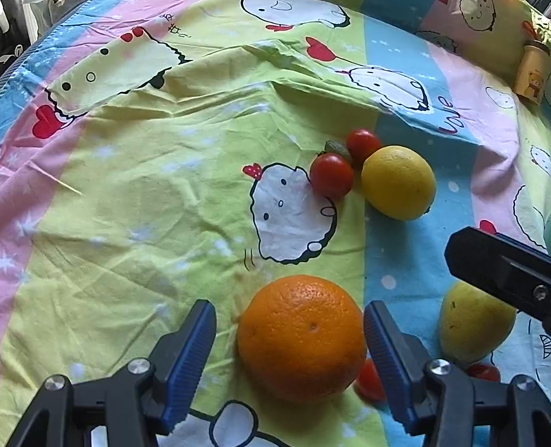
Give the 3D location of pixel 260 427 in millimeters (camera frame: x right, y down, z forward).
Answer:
(-9, 99, 126)

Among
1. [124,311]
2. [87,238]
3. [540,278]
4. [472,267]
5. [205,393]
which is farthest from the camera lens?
[87,238]

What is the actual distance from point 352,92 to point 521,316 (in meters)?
0.252

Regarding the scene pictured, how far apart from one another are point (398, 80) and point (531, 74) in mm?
400

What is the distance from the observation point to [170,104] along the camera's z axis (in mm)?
238

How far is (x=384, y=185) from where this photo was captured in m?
0.197

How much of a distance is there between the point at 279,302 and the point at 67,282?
13.4 cm

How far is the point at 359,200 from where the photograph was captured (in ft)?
0.759

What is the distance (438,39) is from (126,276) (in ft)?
2.098

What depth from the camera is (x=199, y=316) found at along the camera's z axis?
103mm

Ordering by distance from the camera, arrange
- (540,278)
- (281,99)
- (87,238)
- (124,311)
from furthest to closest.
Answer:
(281,99), (87,238), (124,311), (540,278)

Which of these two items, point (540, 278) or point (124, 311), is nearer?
point (540, 278)

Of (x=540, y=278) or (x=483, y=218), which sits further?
(x=483, y=218)

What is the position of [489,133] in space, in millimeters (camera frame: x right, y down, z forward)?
(270, -117, 308)

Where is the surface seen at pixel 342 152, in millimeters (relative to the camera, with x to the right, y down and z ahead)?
(51, -55, 230)

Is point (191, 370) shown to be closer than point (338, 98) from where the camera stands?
Yes

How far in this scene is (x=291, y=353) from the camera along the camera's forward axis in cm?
11.9

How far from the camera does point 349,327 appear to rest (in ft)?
0.422

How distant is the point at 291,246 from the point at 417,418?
0.145 m

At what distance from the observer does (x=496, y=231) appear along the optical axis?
0.780 feet

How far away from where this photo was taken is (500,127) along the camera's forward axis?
32.4 cm

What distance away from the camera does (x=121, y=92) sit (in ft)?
0.722

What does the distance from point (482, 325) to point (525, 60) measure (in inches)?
24.09
